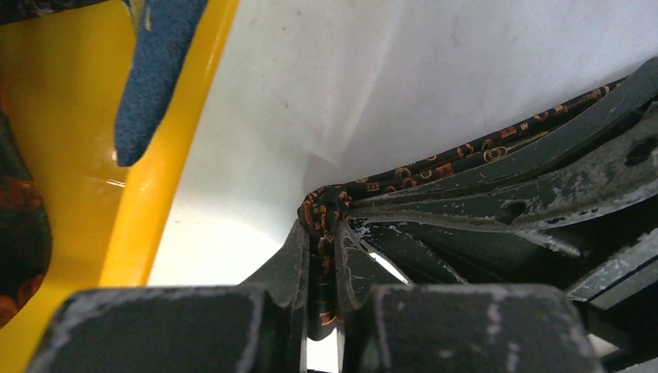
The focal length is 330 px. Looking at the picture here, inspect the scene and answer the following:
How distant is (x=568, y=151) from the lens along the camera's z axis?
9.8cm

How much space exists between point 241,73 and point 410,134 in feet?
0.27

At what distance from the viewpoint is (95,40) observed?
118mm

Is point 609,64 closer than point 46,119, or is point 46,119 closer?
point 46,119

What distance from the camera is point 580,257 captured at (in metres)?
0.09

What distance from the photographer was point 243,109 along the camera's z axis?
0.462 ft

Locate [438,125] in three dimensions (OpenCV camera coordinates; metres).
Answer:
(0.053, -0.030, 0.165)

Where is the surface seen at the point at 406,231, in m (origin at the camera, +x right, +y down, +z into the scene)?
(0.029, 0.017, 0.129)

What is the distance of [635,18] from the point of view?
0.547ft

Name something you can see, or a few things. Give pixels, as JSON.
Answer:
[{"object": "tie", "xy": [434, 165]}]

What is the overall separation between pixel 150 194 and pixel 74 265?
0.10m

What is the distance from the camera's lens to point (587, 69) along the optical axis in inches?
6.77

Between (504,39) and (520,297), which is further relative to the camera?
(504,39)

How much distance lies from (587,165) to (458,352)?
0.259 ft

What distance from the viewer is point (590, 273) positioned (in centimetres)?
8.1

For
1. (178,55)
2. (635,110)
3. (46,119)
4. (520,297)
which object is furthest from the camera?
(46,119)

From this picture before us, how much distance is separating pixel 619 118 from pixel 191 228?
0.16m

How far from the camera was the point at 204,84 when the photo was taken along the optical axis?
131 millimetres
